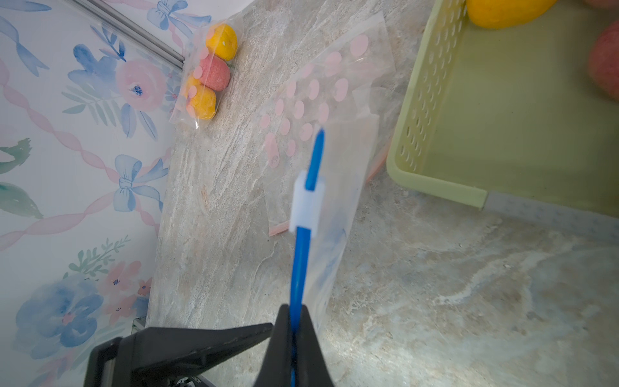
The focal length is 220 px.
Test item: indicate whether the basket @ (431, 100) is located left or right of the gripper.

The answer is right.

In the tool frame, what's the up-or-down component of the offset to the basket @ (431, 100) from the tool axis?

Offset is 70 mm up.

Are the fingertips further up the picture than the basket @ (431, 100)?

No.

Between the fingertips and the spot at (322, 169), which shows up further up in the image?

The spot at (322, 169) is further up in the image.

